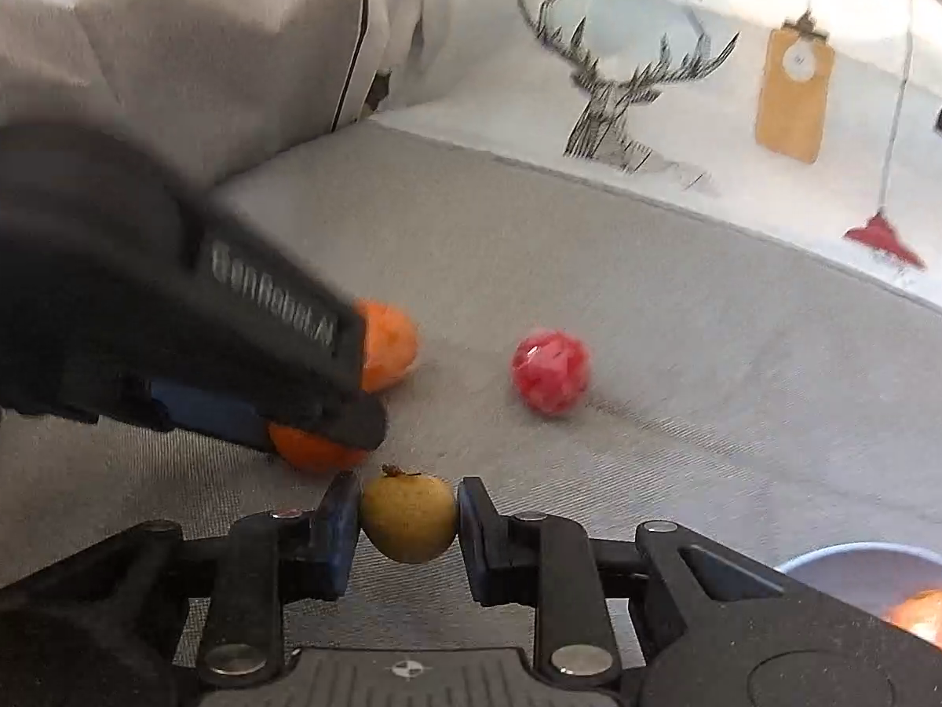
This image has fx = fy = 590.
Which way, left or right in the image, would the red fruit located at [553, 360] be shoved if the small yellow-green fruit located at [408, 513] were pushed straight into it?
right
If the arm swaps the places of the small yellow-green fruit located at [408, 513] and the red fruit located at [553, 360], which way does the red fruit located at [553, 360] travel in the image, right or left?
left
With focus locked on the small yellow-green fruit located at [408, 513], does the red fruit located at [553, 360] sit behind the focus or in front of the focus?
behind the focus
